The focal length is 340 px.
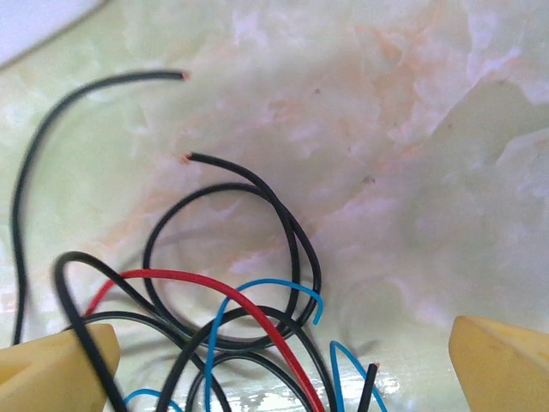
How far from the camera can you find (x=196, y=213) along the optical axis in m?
0.14

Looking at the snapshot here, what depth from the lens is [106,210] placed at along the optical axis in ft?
0.49

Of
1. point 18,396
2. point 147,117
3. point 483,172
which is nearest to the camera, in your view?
point 18,396

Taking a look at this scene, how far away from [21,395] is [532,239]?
158 mm

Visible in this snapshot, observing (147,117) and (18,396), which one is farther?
(147,117)

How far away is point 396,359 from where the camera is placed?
0.426ft

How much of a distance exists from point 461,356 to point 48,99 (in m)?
0.19

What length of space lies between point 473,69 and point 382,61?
35 mm

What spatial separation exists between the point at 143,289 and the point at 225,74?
10.0cm

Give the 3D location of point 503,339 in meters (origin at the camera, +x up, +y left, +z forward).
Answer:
(-0.030, -0.051, 0.075)

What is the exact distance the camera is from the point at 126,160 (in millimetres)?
149

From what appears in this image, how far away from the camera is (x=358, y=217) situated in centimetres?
13.4

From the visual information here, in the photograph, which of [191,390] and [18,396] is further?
[191,390]

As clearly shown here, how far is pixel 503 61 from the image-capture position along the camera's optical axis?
5.00 inches

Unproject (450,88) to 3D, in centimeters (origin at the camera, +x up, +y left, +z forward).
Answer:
(4.6, -6.8, 13.0)

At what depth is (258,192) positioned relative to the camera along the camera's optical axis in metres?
0.14

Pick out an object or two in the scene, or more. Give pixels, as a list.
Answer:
- red cable (265, 323)
- blue cable (214, 333)

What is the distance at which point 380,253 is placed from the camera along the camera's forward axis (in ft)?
0.43
